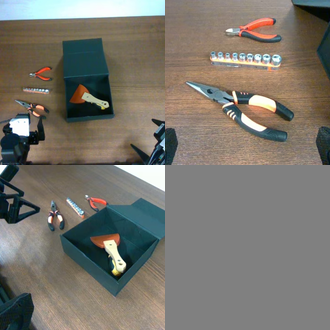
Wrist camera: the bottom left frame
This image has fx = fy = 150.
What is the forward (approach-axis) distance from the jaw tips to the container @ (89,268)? The container @ (89,268) is 0.251 meters ahead.
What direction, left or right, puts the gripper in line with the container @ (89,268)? I'd say left.
